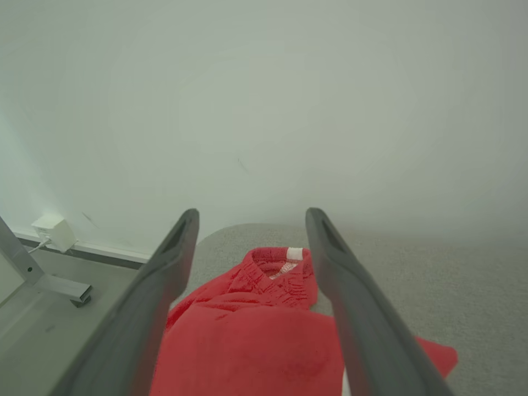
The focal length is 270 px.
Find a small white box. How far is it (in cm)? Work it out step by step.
Position in the image: (52, 229)
Opposite edges: (43, 216), (66, 250)
Apparent size = √((66 − 43)² + (250 − 216)²) = 41 px
Actual size ≈ 11.1 cm
Depth = focal length × actual size ÷ apparent size = 270 × 11.1 ÷ 41 = 73.1 cm
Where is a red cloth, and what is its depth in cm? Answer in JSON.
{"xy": [247, 345], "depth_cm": 17.2}
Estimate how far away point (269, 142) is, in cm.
42.6
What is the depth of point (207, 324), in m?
0.19
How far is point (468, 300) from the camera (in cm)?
24.6
